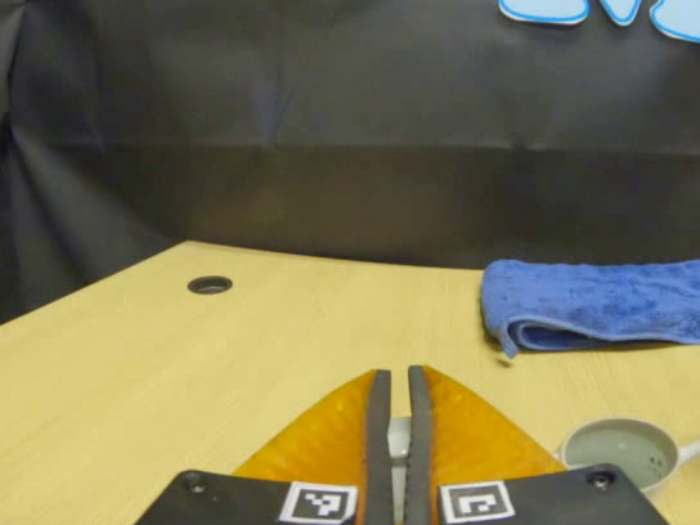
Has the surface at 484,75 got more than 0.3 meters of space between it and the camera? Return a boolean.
true

